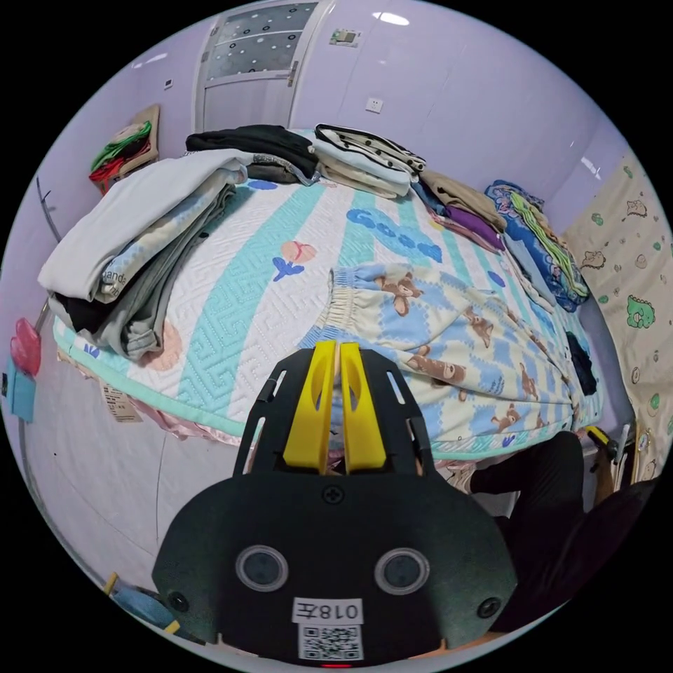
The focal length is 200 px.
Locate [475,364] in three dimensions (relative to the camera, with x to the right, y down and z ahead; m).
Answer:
(0.293, 0.047, 0.361)

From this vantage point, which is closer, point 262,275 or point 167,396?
point 167,396

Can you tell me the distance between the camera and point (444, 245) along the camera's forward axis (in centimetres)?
64.8

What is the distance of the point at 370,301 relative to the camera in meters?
0.320

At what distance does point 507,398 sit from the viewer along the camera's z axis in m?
0.384

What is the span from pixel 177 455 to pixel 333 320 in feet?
3.631

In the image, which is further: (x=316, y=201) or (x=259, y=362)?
(x=316, y=201)

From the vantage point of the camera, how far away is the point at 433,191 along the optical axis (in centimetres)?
67.6

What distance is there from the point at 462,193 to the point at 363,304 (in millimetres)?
894

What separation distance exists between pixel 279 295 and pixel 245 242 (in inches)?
6.56

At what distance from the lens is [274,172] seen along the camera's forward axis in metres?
0.500

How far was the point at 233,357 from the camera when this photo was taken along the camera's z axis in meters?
0.271

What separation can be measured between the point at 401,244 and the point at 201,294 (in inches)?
21.91

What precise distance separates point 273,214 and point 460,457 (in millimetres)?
757

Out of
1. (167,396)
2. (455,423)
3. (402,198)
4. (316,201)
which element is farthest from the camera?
(402,198)

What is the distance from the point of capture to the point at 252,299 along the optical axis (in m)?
0.307

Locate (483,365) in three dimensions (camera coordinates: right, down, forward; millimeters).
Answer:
(322, 50, 368)

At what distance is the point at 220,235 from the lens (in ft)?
1.168

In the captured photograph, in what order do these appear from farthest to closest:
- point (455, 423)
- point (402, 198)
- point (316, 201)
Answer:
point (402, 198) > point (316, 201) > point (455, 423)

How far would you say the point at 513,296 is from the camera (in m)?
0.661

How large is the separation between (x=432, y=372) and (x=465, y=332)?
165 mm

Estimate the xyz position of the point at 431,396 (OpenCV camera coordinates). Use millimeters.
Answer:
(166, 95, 322)

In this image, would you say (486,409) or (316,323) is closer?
(316,323)
